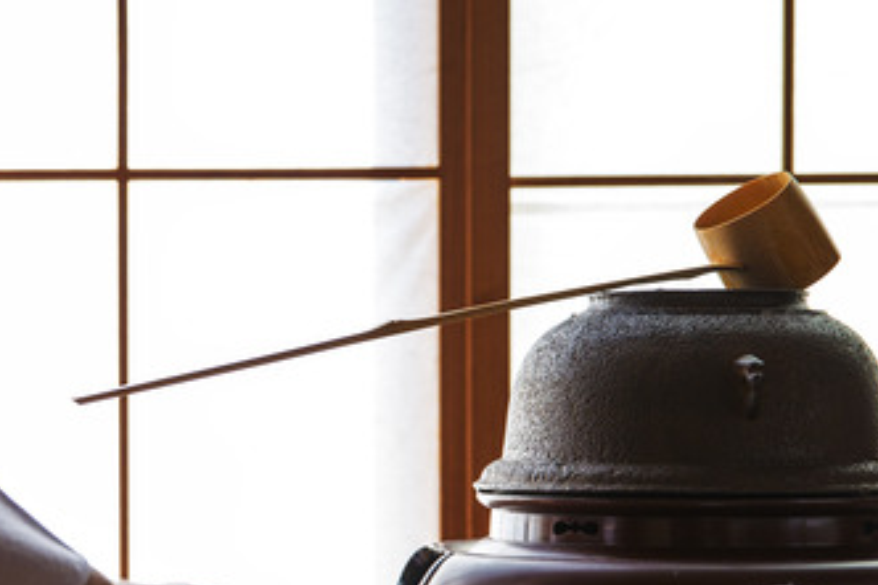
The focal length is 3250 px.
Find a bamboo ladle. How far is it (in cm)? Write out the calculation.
Location: (725, 236)
Edges: (75, 401), (821, 226)
Span in pixels = √((821 − 75)² + (401 − 226)²) = 766 px
Real span ≈ 35.0 cm
Depth = focal length × real span / span in pixels = 3250 × 35.0 / 766 = 148.5 cm
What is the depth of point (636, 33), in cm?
185.3
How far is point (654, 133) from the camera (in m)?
1.859
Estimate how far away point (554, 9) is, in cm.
184.8
